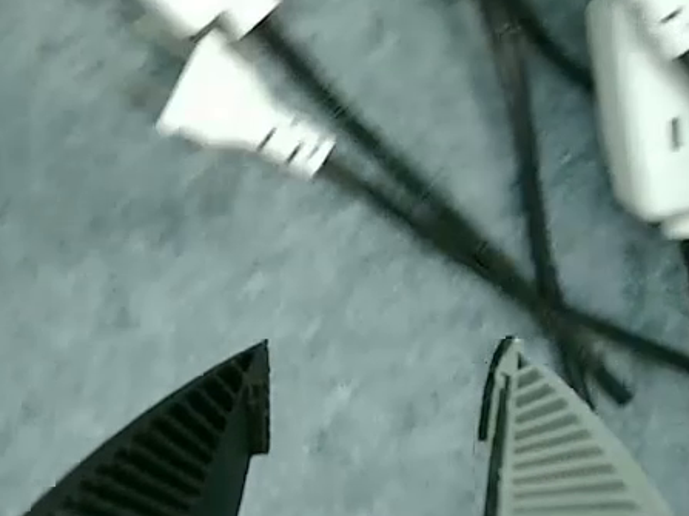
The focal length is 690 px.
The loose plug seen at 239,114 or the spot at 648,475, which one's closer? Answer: The nearer one is the loose plug seen at 239,114.
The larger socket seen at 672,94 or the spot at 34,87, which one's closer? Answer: The nearer one is the larger socket seen at 672,94.
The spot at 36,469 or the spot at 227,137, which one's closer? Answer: The nearer one is the spot at 227,137.
